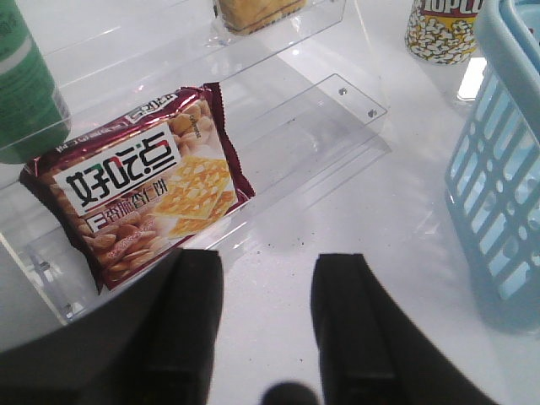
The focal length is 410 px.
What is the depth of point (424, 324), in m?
0.328
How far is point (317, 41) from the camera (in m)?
0.550
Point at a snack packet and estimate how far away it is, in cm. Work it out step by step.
Position in the image: (133, 186)
Edges: (64, 229), (224, 130)
Size in pixels = sqrt((224 - 64)^2 + (229 - 130)^2) = 188 px
Actual size ≈ 13.3 cm
Depth = focal length * actual size / size in pixels = 410 * 13.3 / 188 = 29.0 cm
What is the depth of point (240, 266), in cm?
35.6
